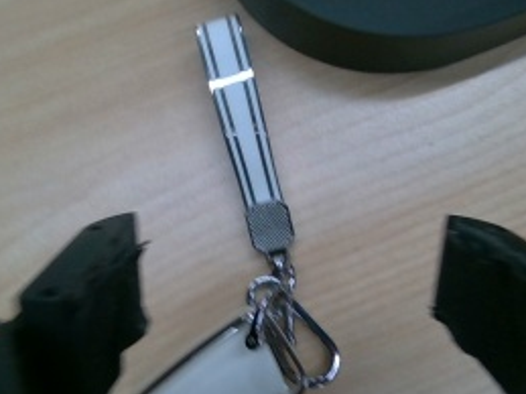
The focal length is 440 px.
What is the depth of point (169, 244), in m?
0.174
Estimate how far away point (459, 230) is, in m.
0.090
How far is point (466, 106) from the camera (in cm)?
17.0
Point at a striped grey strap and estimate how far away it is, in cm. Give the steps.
Location: (232, 84)
Opposite edges: (215, 19), (275, 253)
Apparent size = sqrt((275 - 215)**2 + (253 - 19)**2) = 242 px
Physical size ~ 8.7 cm
Depth = focal length * physical size / apparent size = 440 * 8.7 / 242 = 15.8 cm
